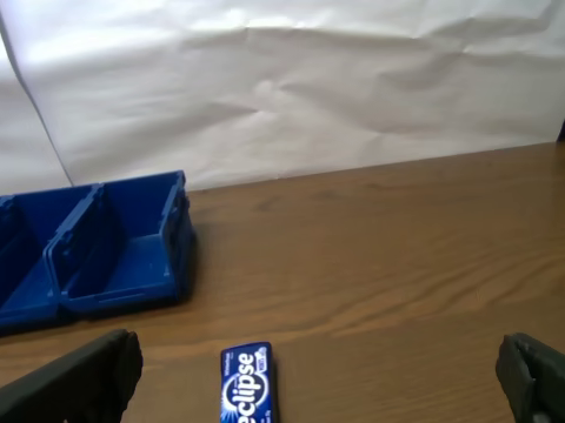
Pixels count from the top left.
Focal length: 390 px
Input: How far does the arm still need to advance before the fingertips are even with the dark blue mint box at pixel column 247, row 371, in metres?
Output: 0.115 m
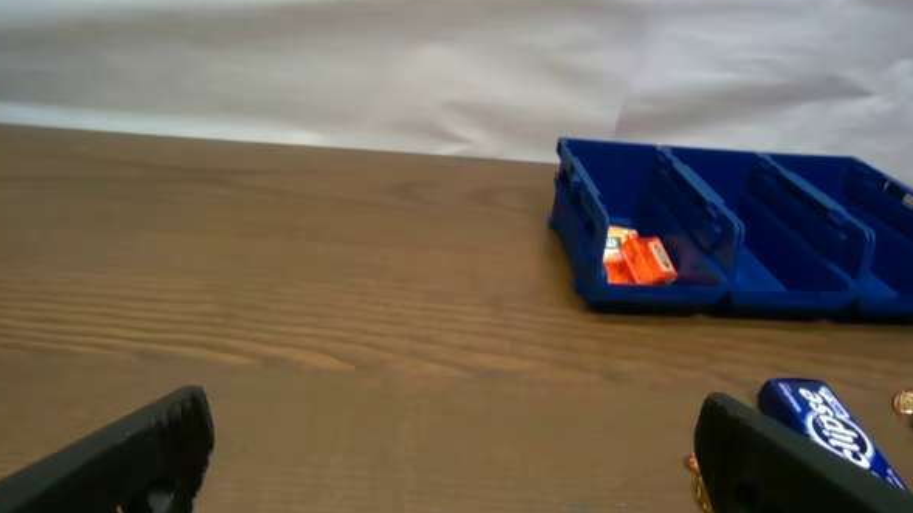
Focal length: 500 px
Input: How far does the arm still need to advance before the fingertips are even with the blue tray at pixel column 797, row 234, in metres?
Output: 0.325 m
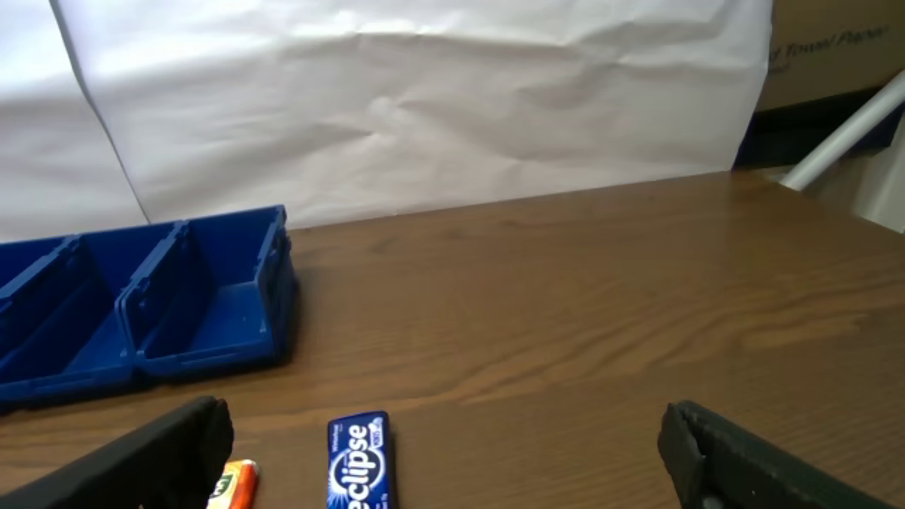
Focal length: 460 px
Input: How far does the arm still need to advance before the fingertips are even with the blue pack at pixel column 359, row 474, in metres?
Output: 0.097 m
